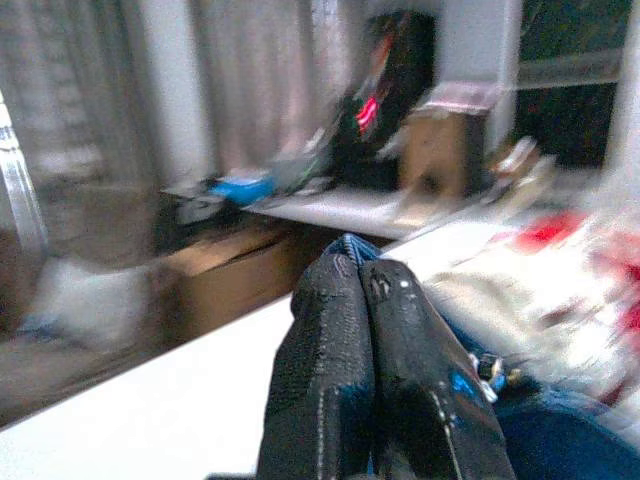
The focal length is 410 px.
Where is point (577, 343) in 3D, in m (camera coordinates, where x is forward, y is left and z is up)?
(0.477, -0.303, -0.121)

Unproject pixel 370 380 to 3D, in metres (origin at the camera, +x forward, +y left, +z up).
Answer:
(0.062, -0.007, -0.021)

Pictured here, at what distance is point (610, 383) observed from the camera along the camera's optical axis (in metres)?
0.46

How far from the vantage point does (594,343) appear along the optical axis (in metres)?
0.48

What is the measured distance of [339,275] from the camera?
0.08 metres

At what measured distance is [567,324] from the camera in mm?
503

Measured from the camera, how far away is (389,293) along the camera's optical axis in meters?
0.07

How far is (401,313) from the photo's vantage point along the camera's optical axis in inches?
2.72

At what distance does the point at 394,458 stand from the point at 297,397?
0.055ft

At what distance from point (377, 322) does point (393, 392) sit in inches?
0.52

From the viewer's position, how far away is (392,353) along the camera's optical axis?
6.3 centimetres

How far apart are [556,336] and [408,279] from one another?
0.50m

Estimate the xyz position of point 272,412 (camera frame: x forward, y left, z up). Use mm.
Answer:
(61, 8, -26)

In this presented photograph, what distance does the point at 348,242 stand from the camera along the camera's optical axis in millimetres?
101

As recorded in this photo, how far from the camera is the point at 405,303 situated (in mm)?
71
